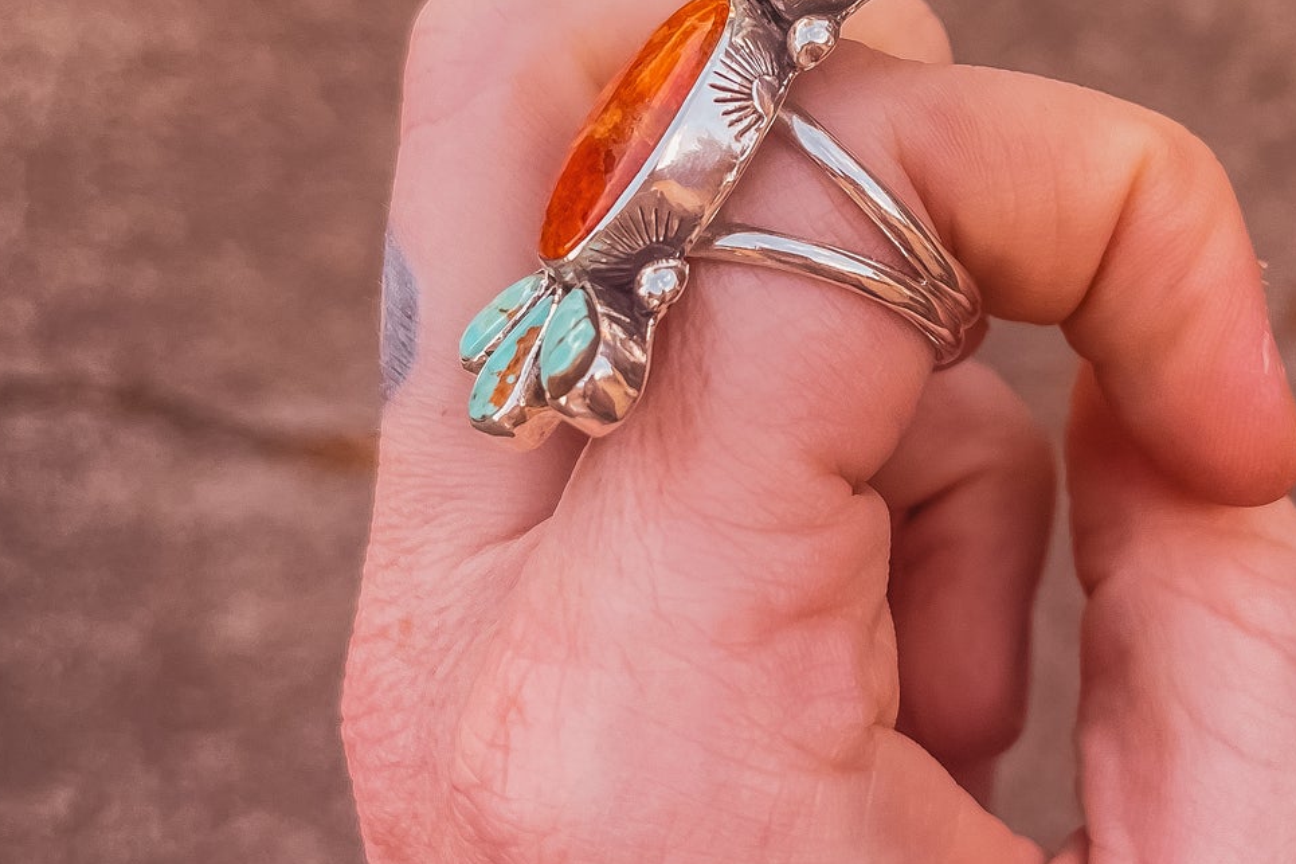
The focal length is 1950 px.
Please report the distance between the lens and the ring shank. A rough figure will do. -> 14 cm.
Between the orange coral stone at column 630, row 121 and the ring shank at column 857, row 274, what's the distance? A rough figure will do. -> 2 cm.
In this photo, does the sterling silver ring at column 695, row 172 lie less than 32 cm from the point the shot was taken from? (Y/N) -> Y.
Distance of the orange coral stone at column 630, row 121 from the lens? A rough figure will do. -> 14 cm.
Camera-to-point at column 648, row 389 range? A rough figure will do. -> 14 cm.
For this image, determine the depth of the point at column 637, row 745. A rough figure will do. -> 14 cm.
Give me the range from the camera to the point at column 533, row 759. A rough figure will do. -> 14 cm.
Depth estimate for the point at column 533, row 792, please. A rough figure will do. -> 14 cm.
